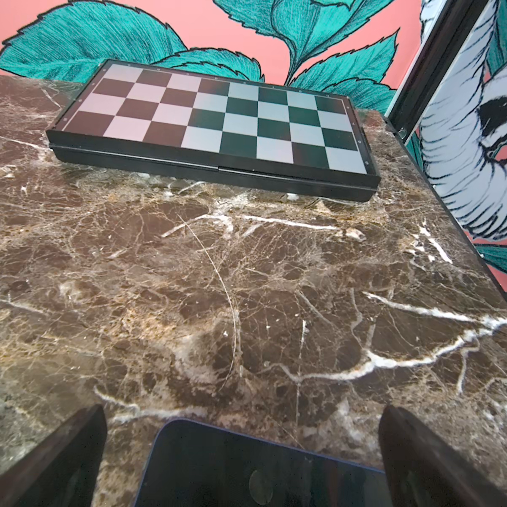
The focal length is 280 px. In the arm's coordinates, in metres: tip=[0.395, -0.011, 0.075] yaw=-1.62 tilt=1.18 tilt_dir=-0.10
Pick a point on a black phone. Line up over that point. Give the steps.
Black phone: at (210, 467)
Spot straight below the gripper: (227, 454)
Offset right in the image ≈ -0.008 m
Offset up in the image ≈ -0.005 m
Image right, in the arm's axes = (cos(yaw), sin(yaw)) = (cos(-1.62), sin(-1.62)) = (-0.049, -0.999)
Image up, in the arm's axes = (-sin(yaw), cos(yaw)) = (0.999, -0.049)
Move = offset right × image right + offset up × image up = -0.008 × (-0.049, -0.999) + (-0.005) × (0.999, -0.049) = (-0.005, 0.008) m
Target = tip + move = (0.395, -0.011) + (-0.005, 0.008) = (0.390, -0.003) m
Distance to move = √((-0.005)² + 0.008²) = 0.009 m
Already lined up (within 0.02 m)? 0.009 < 0.02, so yes
